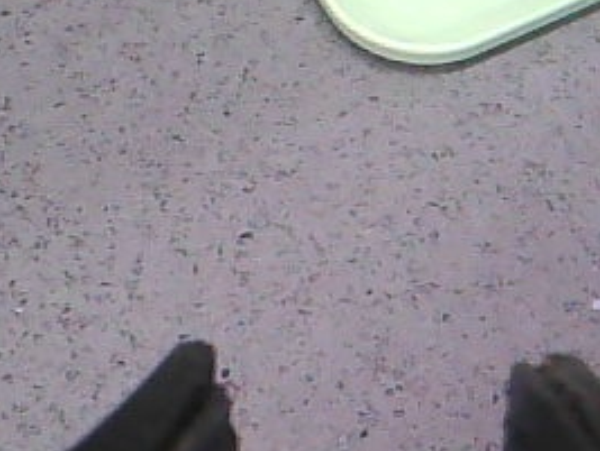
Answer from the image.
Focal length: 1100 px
| sensor-to-pixel (401, 241) distance | 31.3 cm. |
| viewer distance to pixel (144, 43) | 35.2 cm. |
| pixel (7, 23) → pixel (365, 380) length | 16.5 cm. |
| dist pixel (144, 43) to pixel (16, 440) | 13.0 cm. |
| pixel (7, 23) depth (from camera) | 35.8 cm. |
| 3D distance between pixel (320, 326) and pixel (3, 144) | 11.1 cm. |
